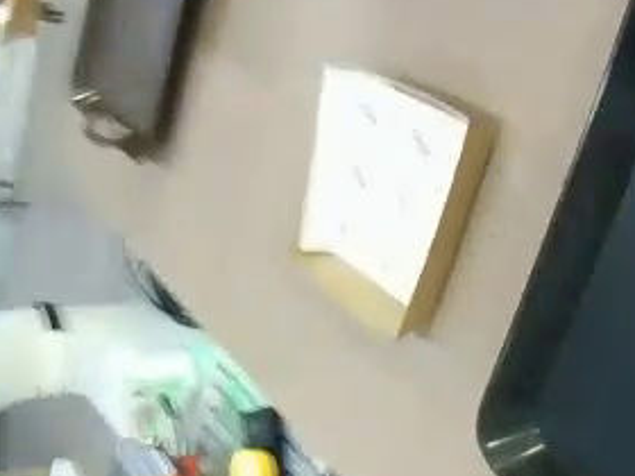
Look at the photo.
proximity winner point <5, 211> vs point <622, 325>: point <622, 325>
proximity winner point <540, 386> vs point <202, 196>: point <540, 386>
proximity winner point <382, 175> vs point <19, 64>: point <382, 175>
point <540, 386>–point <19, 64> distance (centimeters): 399.1
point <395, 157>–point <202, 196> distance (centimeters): 26.7
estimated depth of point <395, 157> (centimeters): 52.9
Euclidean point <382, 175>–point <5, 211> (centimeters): 400.4
